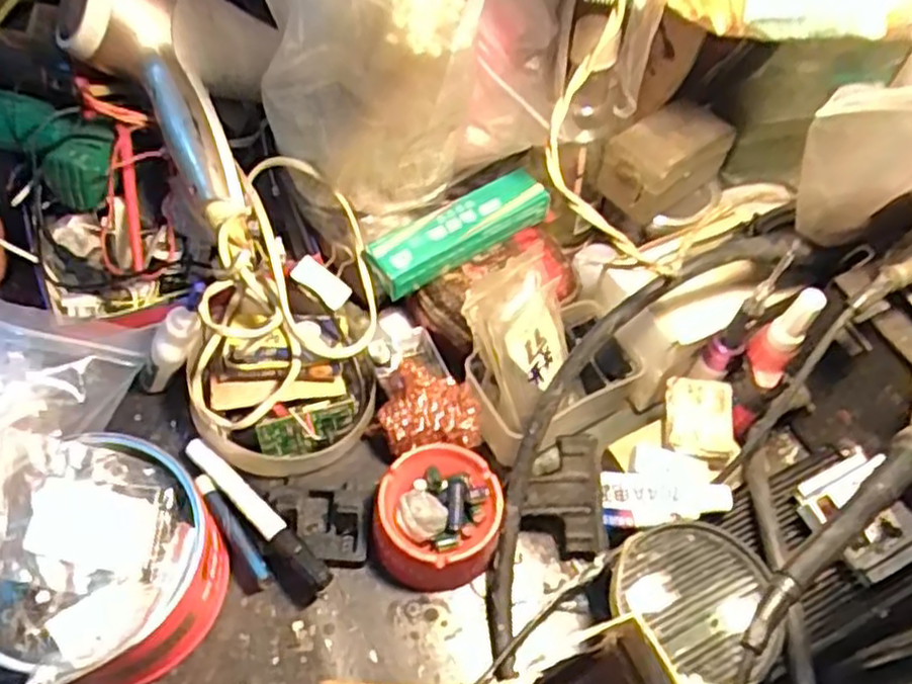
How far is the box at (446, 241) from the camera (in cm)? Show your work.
Edges: (374, 276), (545, 189)
Physical span: about 14.0 cm
Span in pixels = sqrt((545 - 374)^2 + (276 - 189)^2) = 192 px
Focal length: about 760 px
Depth = focal length * physical span / span in pixels = 760 * 14.0 / 192 = 55.4 cm
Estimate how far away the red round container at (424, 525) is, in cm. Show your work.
Edges: (438, 443), (438, 591)
Physical span: about 9.6 cm
Span in pixels = 591 - 443 = 148 px
Depth = focal length * physical span / span in pixels = 760 * 9.6 / 148 = 49.3 cm
